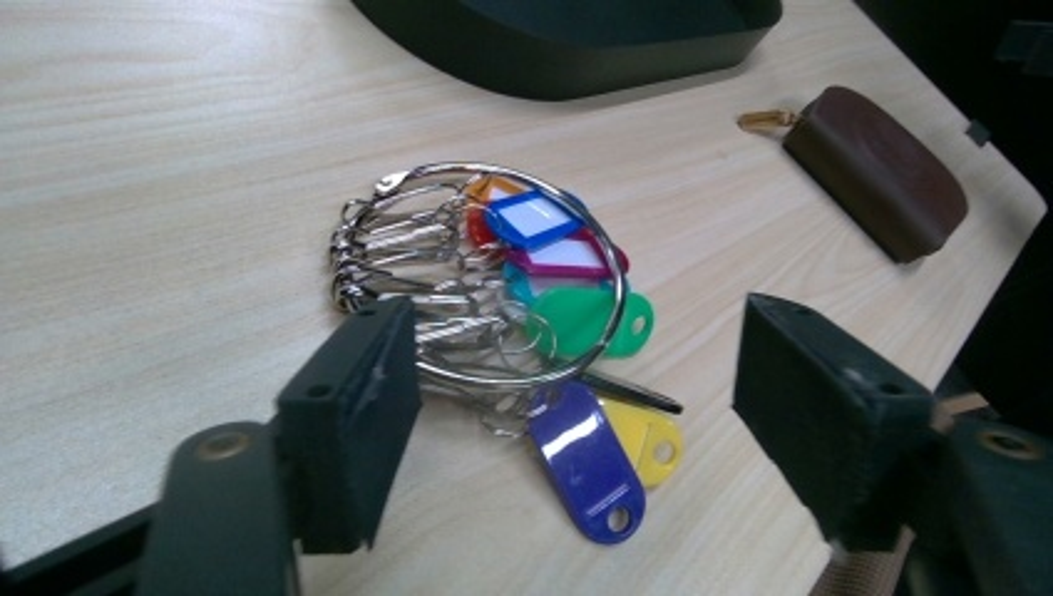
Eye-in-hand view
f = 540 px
foreground pick, the brown pouch vs the coloured key tag at (594, 478)	coloured key tag
the coloured key tag at (594, 478) width (cm)	2.1
Euclidean the blue tag at (527, 219)–the brown pouch at (853, 147) (cm)	21.5
